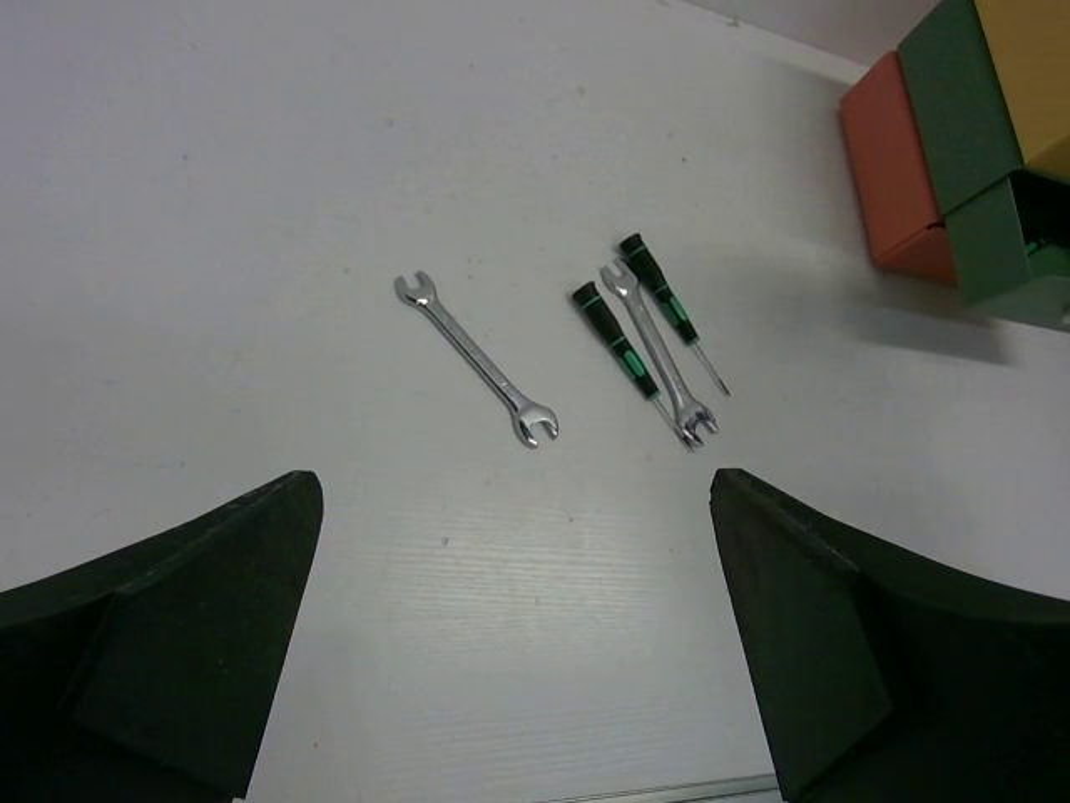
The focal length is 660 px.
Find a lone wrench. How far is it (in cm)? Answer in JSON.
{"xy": [477, 358], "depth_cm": 42.7}
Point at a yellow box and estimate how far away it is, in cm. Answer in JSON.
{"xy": [1029, 69], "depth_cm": 47.7}
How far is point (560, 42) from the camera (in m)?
0.550
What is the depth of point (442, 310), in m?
0.428
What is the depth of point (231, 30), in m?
0.441
